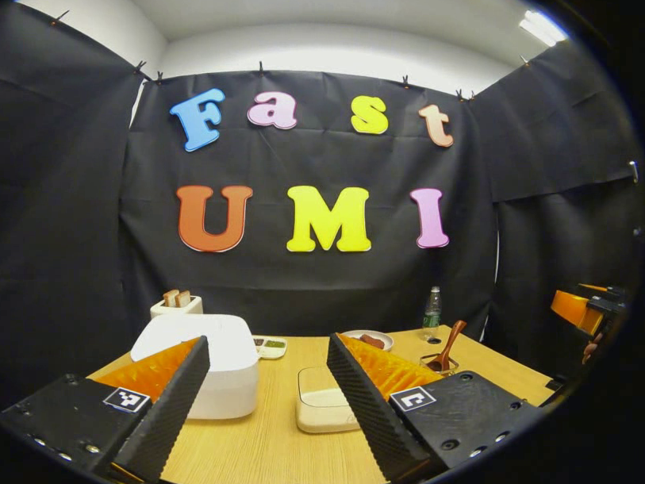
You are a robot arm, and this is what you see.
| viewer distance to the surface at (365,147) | 1079 millimeters |
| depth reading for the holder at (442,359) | 512 millimeters |
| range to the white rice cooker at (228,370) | 314 millimeters |
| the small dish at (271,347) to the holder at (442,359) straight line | 539 millimeters |
